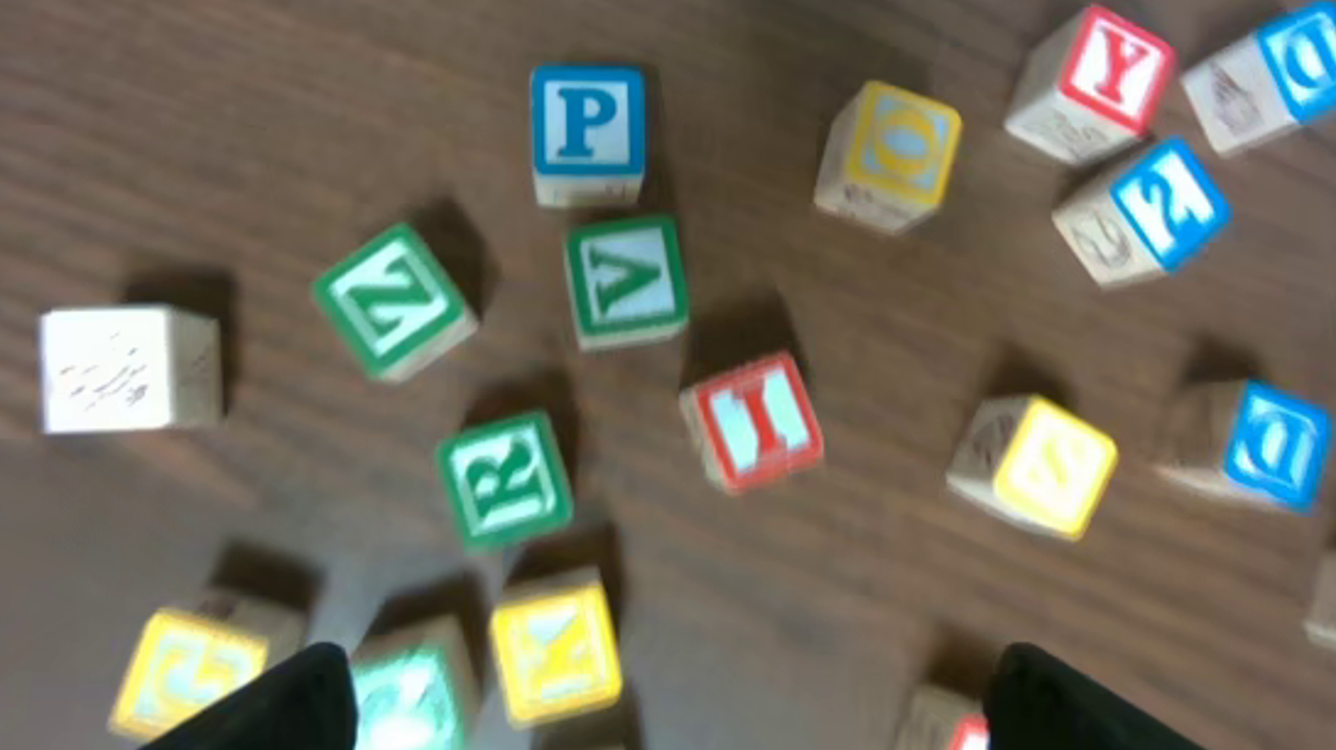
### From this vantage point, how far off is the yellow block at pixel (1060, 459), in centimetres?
Roughly 22.7 centimetres.

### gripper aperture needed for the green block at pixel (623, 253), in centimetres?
The green block at pixel (623, 253): about 3.1 centimetres.

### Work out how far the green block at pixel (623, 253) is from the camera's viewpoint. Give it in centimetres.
Around 21.3 centimetres.

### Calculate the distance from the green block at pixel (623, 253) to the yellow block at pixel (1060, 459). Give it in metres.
I'd say 0.136 metres.

